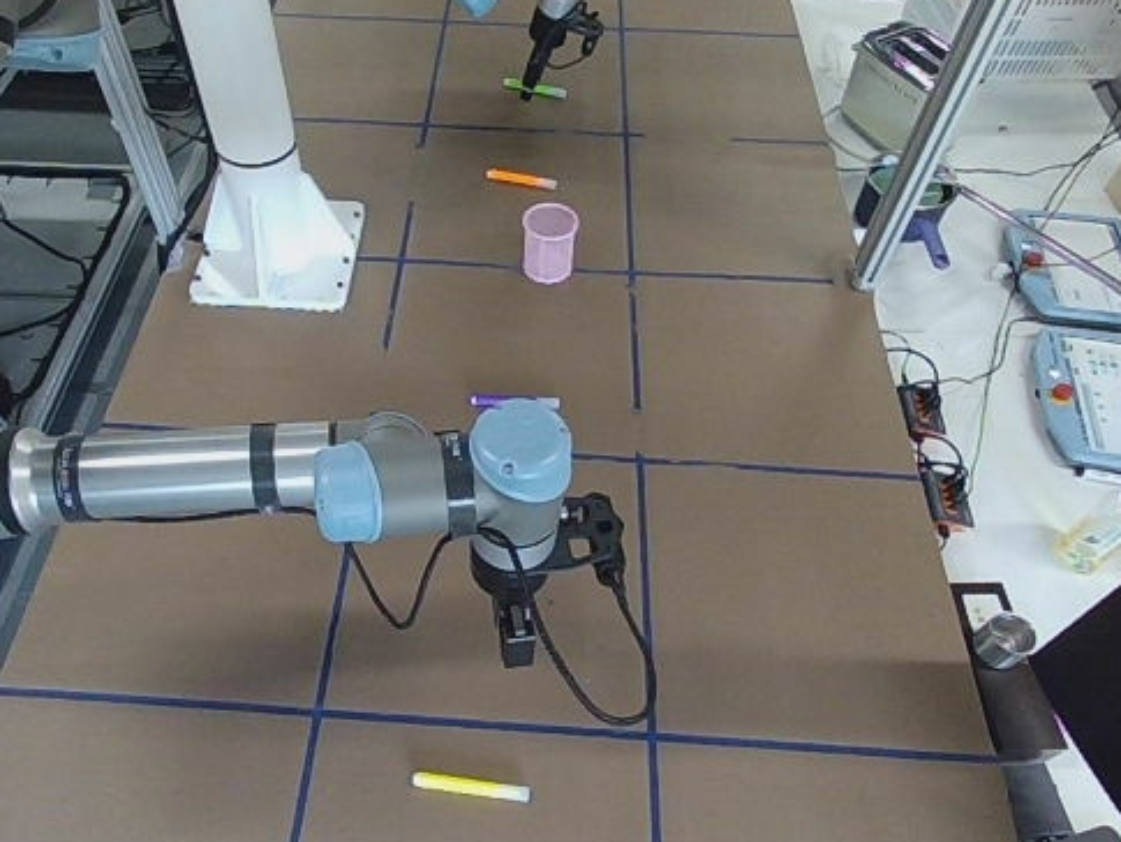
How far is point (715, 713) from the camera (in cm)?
102.6
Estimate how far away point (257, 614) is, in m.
1.099
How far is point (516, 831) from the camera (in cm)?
95.0
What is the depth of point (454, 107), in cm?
175.8
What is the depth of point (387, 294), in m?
1.437
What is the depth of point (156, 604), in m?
1.109
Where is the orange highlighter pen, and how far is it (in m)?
(495, 174), 1.612 m
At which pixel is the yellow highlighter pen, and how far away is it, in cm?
(435, 783), 97.0 cm
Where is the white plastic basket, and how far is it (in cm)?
(1089, 5), 184.3 cm
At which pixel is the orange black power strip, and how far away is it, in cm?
(946, 486), 129.4 cm
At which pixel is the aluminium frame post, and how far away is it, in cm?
(958, 82), 113.0 cm
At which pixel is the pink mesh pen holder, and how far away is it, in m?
(548, 246), 1.417 m
